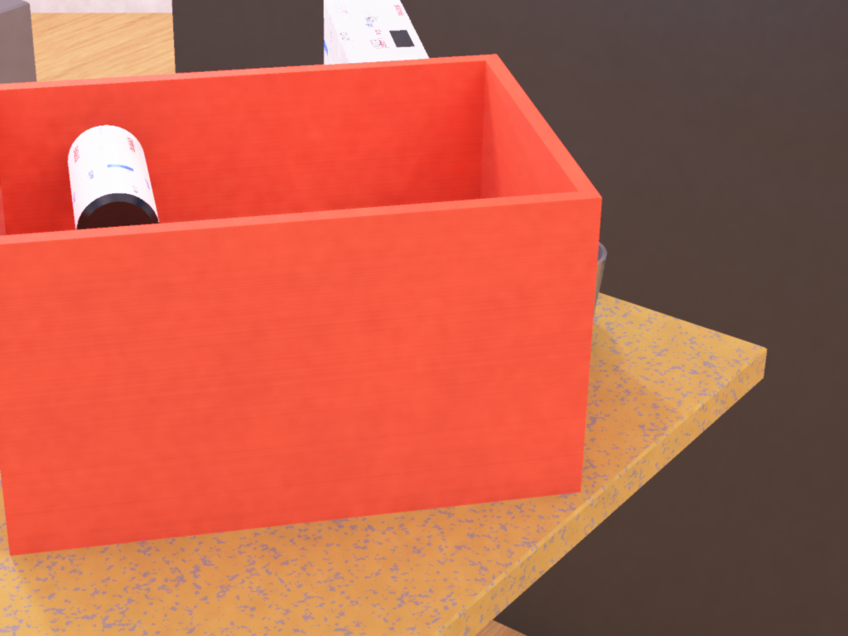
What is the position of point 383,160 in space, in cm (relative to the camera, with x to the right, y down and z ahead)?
(-3.1, -11.8, 134.4)

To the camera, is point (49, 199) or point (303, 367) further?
point (49, 199)

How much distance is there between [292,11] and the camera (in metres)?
2.015

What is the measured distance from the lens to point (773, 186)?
1.733 meters

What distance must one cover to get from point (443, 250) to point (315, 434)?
14.8cm

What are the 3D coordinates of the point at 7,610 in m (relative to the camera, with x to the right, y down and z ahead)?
(-0.255, 0.179, 1.094)

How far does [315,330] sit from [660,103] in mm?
758

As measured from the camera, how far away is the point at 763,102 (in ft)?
5.591

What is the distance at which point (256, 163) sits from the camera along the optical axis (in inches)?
52.08

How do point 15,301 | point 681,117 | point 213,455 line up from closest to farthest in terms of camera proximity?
point 15,301
point 213,455
point 681,117

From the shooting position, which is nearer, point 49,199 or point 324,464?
point 324,464

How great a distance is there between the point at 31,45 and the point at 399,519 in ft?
7.093

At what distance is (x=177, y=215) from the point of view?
1.329 m

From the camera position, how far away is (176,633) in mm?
1078

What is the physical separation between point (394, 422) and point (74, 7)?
319.4 centimetres

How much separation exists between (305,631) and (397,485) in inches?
5.48

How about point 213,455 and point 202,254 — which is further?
point 213,455

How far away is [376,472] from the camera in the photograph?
1174 mm

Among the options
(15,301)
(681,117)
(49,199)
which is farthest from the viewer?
(681,117)

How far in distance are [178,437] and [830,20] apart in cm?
80.5

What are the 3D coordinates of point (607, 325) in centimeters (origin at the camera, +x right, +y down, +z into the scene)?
(14.6, 0.6, 142.8)

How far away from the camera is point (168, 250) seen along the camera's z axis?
1.066m

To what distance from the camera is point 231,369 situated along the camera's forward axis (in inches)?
43.86
